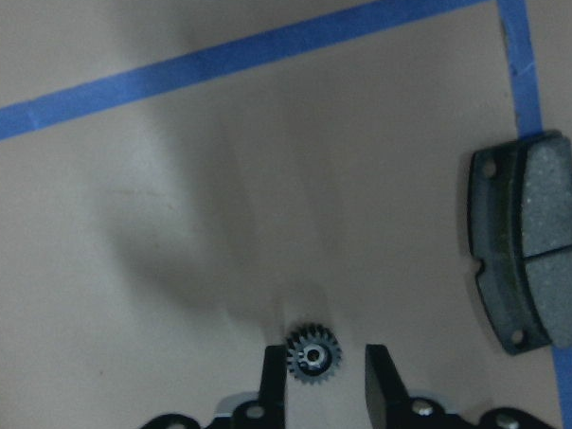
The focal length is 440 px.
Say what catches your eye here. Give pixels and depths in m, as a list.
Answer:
- dark block [530,241]: 0.167 m

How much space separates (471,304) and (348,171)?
0.077 meters

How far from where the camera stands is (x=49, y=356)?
168 millimetres

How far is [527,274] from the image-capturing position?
170 mm

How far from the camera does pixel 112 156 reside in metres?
0.155

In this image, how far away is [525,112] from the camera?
165 mm

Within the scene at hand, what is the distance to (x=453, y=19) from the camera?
0.155 meters

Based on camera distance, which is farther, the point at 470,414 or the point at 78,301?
the point at 470,414

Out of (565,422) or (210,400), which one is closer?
(210,400)

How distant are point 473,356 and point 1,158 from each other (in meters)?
0.199

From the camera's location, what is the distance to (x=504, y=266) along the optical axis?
17.1cm

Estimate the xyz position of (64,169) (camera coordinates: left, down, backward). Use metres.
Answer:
(0.077, -0.016, -0.154)

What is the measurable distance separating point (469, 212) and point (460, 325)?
0.049 metres

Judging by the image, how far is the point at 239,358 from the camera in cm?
17.6

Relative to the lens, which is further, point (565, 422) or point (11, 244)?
point (565, 422)

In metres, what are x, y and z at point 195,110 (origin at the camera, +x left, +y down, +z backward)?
(0.032, -0.036, -0.154)

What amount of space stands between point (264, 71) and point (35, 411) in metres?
0.157

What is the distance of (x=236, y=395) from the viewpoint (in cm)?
18.0
